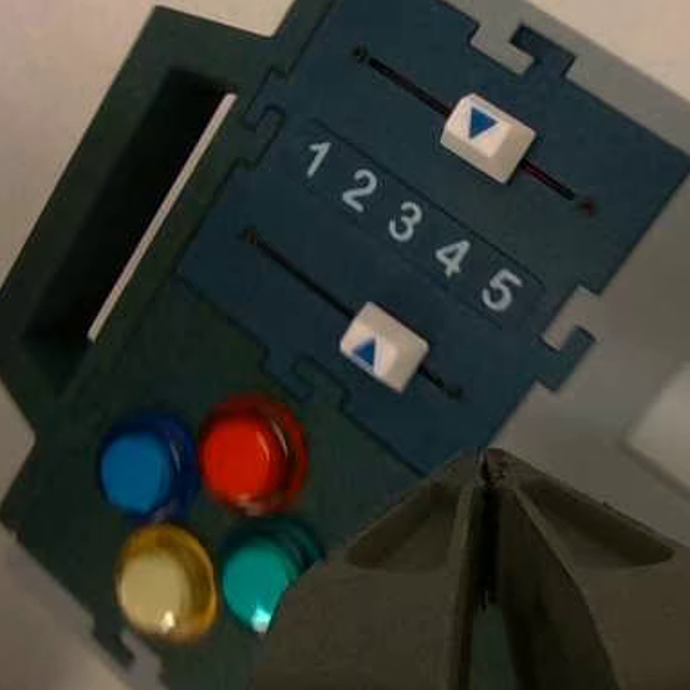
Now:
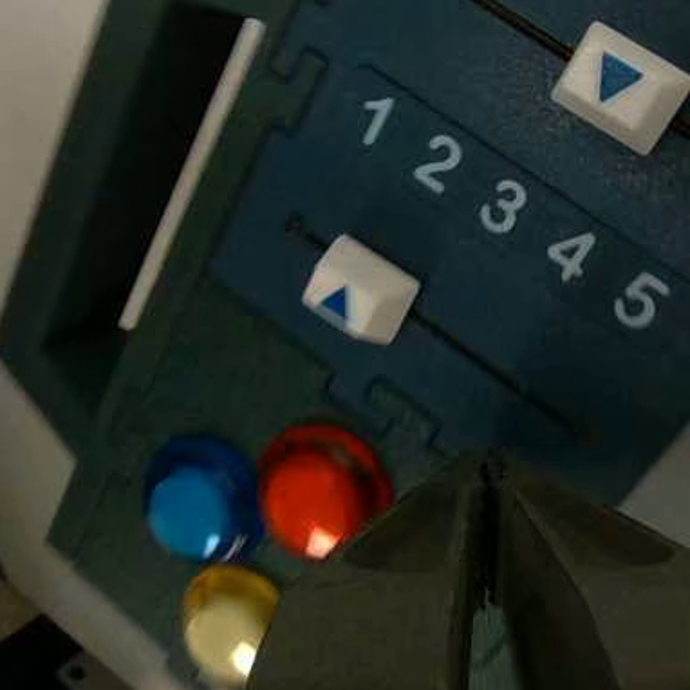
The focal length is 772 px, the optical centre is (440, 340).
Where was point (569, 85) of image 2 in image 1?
[449, 128]
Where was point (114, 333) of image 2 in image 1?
[80, 338]
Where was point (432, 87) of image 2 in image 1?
[358, 135]
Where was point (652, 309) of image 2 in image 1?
[509, 296]
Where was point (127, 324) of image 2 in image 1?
[93, 331]
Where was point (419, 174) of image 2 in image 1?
[346, 197]
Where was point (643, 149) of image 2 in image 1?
[501, 178]
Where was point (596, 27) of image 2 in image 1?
[470, 96]
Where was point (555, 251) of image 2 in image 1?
[441, 254]
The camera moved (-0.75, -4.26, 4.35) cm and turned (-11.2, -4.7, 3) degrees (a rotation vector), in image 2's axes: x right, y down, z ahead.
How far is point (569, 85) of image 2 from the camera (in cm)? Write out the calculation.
In image 1: (449, 128)
Lens distortion: small
Corrected for the turn = (449, 128) rotated by (11.2, 4.7, -3) degrees = (500, -49)
Disparity in y = -49 - 85 = -134 px
Pixels from centre = -49 - 340 = -389 px
Depth = (focal length * move down - pixels from centre * move ahead) / disparity = (772 * (-4.26) - (-389) * 4.35) / (-134) = (-3288.72 - (-1692.15)) / (-134) = -1596.57 / (-134) = 11.9 cm
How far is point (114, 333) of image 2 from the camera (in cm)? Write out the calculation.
In image 1: (80, 338)
Lens distortion: small
Corrected for the turn = (80, 338) rotated by (11.2, 4.7, -3) degrees = (146, 205)
Disparity in y = 205 - 333 = -128 px
Pixels from centre = 205 - 340 = -135 px
Depth = (focal length * move down - pixels from centre * move ahead) / disparity = (772 * (-4.26) - (-135) * 4.35) / (-128) = (-3288.72 - (-587.25)) / (-128) = -2701.47 / (-128) = 21.1 cm
